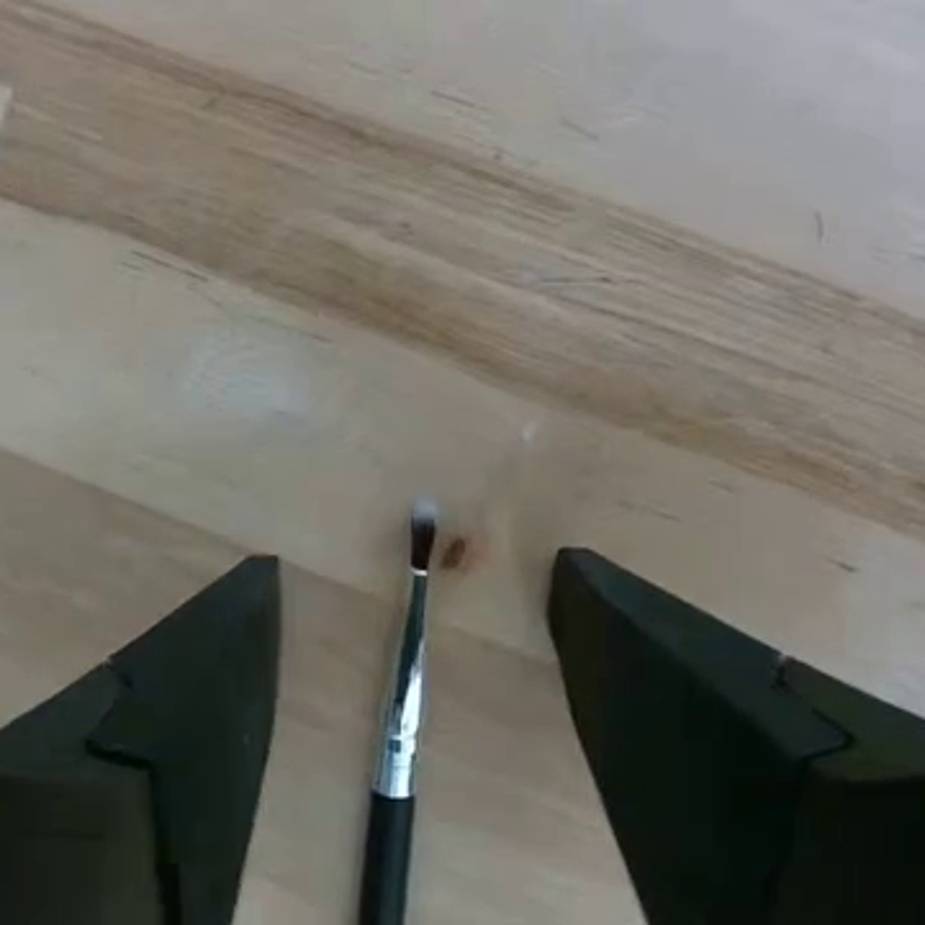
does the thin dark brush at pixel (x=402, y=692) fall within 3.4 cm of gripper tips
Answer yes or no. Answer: yes
